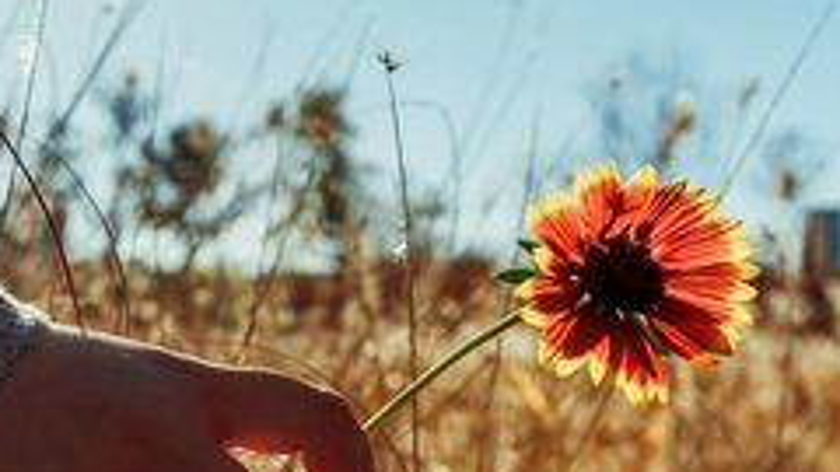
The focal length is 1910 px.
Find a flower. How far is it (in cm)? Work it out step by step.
Location: (635, 277)
Edge pixels: (526, 274), (750, 288)
Apparent size = √((750 − 526)² + (288 − 274)²) = 224 px
True size ≈ 5.1 cm
Distance from the camera = focal length × true size ÷ apparent size = 1910 × 5.1 ÷ 224 = 43.5 cm
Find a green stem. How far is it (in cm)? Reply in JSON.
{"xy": [418, 389], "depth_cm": 39.8}
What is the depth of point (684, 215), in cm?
43.5
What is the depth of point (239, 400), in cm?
39.6
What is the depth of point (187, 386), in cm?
39.7
